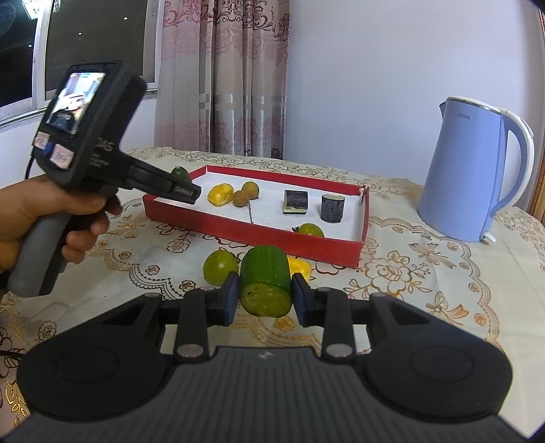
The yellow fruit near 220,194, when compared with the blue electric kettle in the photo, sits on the left.
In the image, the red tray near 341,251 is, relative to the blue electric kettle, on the left.
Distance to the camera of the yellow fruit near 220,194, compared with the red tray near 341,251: farther.
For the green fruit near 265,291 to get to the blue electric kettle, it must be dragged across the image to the right.
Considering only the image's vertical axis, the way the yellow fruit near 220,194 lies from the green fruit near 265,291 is up.
